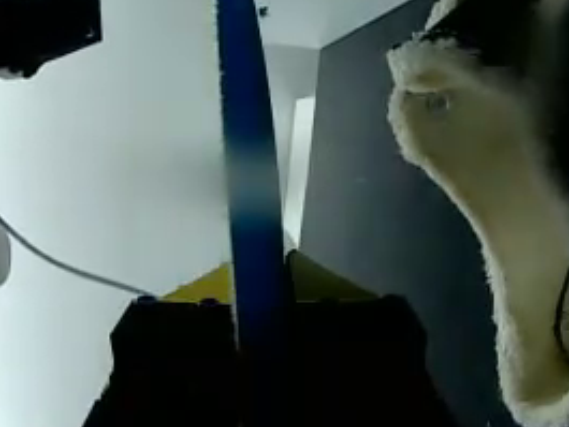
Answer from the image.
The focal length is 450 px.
1. Identify whichever of the spot at (x=22, y=194) and the spot at (x=426, y=179) lies farther from the camera.
spot at (x=22, y=194)
2. Identify whichever of the spot at (x=357, y=181) and the spot at (x=529, y=157) lies farther from the camera.
spot at (x=357, y=181)
3. For the log: distance between the spot at (x=357, y=181) and the spot at (x=82, y=194) (cm)? Leave out the unit.
131
4. Depth to the spot at (x=82, y=194), please. I need it in cm. Leave out the unit.
154
5. In this picture, how far from the camera is the spot at (x=63, y=301) (cm)? Leave out the unit.
164
